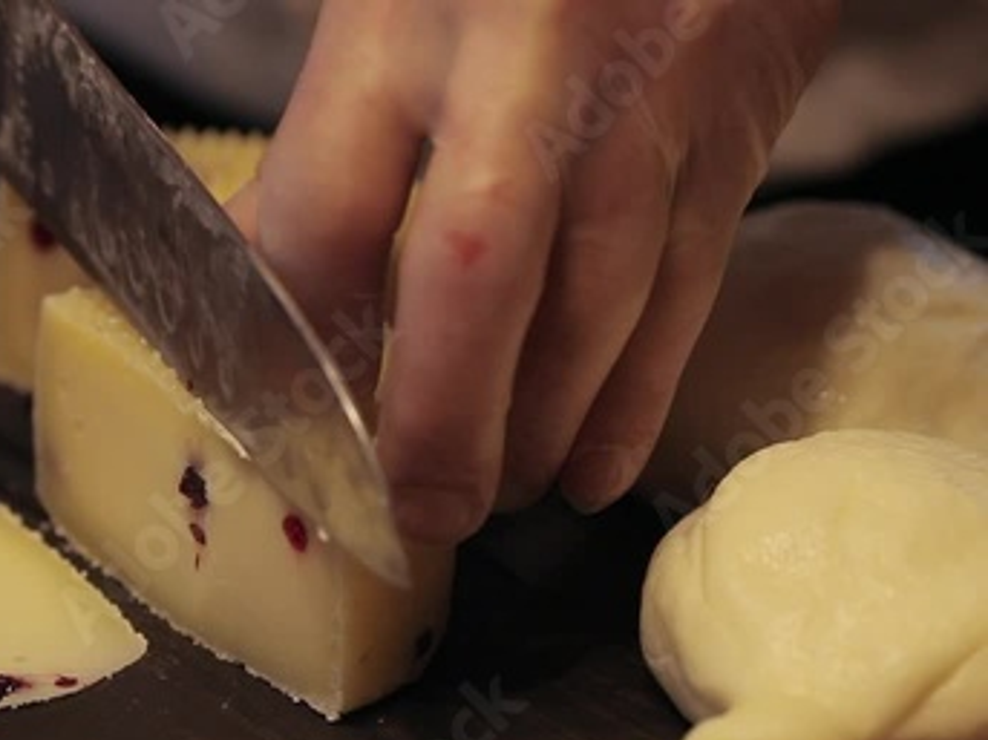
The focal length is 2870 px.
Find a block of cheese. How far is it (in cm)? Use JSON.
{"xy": [211, 522], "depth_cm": 44.8}
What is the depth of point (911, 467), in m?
0.417
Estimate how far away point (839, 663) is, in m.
0.395
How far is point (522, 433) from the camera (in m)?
0.421
